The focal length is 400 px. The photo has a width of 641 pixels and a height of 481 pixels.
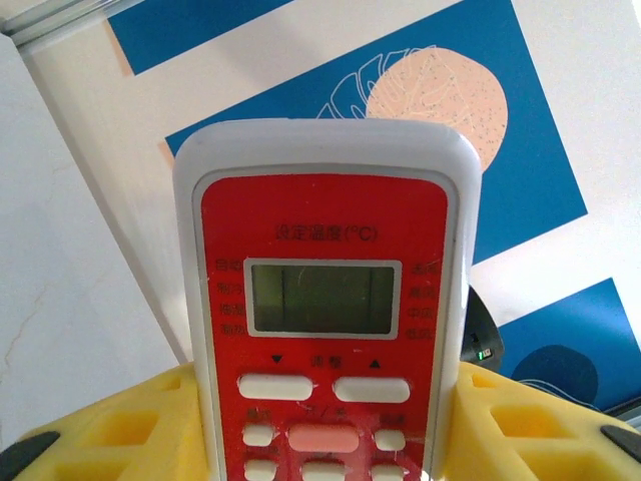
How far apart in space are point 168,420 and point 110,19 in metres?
0.766

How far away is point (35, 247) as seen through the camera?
1.492ft

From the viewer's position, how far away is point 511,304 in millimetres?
708

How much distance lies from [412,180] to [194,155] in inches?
1.45

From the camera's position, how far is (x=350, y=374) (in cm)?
7.7

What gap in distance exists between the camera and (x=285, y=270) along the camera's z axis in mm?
72

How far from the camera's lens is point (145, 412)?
0.231 feet

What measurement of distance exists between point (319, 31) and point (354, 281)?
68.5 centimetres

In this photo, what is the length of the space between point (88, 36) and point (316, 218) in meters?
0.767

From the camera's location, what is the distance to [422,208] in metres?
0.067

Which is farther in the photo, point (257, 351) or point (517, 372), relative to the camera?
point (517, 372)

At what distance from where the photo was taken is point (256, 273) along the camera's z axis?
7.2 cm

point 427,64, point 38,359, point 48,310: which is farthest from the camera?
point 427,64

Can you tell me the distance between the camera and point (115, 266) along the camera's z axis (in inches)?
23.46

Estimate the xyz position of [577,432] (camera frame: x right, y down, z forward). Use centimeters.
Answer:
(4.3, 3.2, 6.5)

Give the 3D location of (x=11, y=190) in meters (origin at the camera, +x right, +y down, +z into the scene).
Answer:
(-0.363, -0.058, 0.457)

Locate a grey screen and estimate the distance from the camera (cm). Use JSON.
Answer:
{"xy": [323, 299], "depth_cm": 7.3}

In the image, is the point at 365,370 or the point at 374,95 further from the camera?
the point at 374,95
